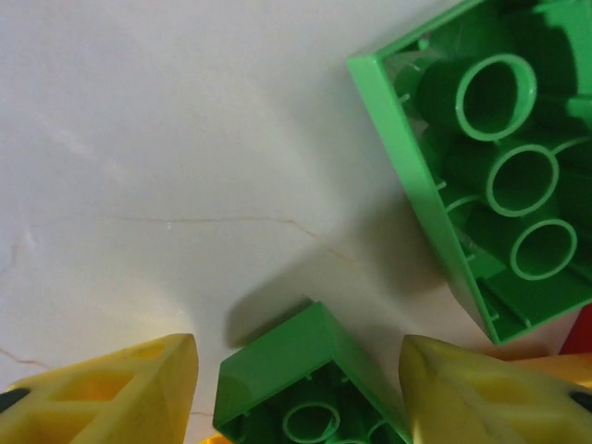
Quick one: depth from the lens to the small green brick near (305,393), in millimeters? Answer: 77 mm.
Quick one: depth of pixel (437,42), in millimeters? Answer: 70 mm.
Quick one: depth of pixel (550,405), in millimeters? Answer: 60 mm.
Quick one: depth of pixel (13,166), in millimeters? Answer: 74 mm.
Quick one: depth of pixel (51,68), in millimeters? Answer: 68 mm.
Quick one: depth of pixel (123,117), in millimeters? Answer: 73 mm.
